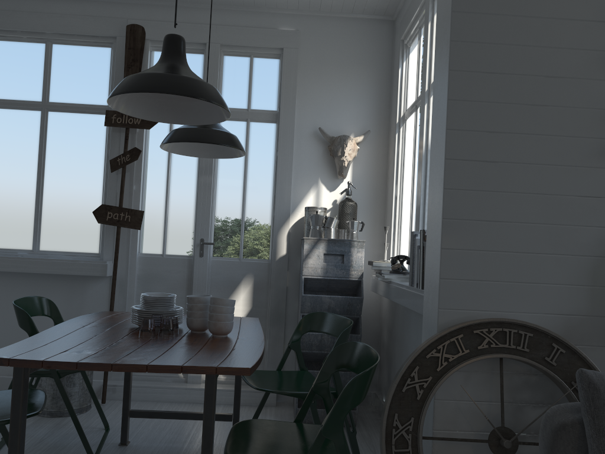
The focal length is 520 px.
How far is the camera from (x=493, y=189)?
2.60 metres

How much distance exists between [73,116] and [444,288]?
3939 millimetres

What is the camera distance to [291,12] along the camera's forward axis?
4.94m

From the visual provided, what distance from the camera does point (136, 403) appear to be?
15.1ft

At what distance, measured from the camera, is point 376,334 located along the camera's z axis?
16.1 ft

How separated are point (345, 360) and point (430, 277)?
0.63 meters

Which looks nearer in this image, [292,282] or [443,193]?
[443,193]

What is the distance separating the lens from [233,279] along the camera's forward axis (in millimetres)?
4924

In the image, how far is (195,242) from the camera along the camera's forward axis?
15.9 ft

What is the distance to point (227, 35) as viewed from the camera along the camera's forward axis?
4.91m

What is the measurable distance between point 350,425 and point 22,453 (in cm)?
268

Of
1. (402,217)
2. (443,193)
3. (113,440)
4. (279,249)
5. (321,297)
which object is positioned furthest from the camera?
(279,249)

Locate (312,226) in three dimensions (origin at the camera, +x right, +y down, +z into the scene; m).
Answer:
(0.09, -0.09, 4.57)

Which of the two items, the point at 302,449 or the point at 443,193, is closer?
the point at 302,449

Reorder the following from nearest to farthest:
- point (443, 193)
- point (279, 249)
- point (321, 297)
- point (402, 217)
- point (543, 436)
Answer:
point (543, 436), point (443, 193), point (321, 297), point (402, 217), point (279, 249)

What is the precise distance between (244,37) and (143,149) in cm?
142

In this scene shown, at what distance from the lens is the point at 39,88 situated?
4.92 m

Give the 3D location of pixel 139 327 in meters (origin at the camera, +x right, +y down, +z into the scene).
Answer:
(-0.94, 0.52, 3.03)

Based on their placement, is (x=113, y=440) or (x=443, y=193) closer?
(x=443, y=193)

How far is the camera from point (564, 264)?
2.60 meters

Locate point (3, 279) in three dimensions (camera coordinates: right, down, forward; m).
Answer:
(-2.74, 0.40, 4.80)

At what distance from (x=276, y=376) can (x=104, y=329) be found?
3.81ft

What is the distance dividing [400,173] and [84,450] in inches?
127
